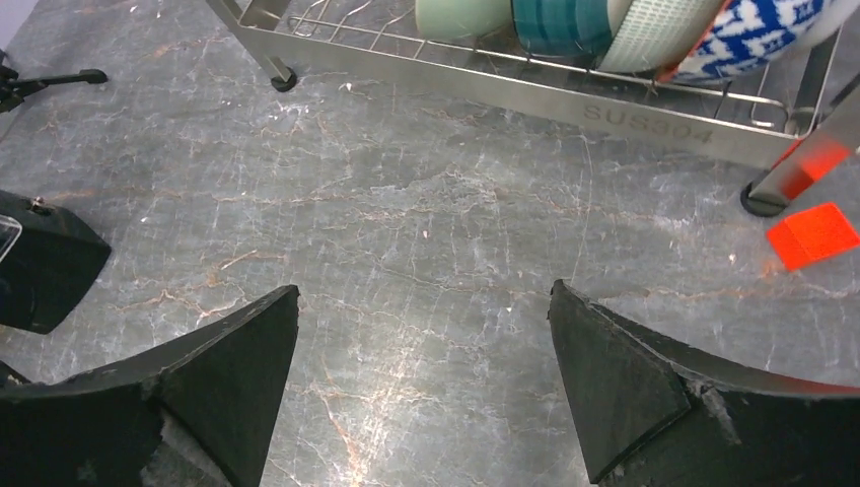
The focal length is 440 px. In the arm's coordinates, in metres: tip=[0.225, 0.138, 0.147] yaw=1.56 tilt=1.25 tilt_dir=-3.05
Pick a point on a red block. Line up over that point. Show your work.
Red block: at (813, 235)
Where the gripper would land: (486, 344)
Error right in the image: about 0.178 m
Error up in the image: about 0.046 m
Image right, in the arm's axes = (cos(yaw), sin(yaw)) = (cos(1.56), sin(1.56)) = (0.011, 1.000)
Image up, in the arm's axes = (-sin(yaw), cos(yaw)) = (-1.000, 0.011)
Move = error right * image right + error up * image up = 0.178 * (0.011, 1.000) + 0.046 * (-1.000, 0.011) = (-0.044, 0.179) m
Target = tip + move = (0.225, 0.138) + (-0.044, 0.179) = (0.181, 0.317) m
Distance to move = sqrt((-0.044)^2 + 0.179^2) = 0.184 m
Already lined up (within 0.02 m)? 0.184 >= 0.02, so no
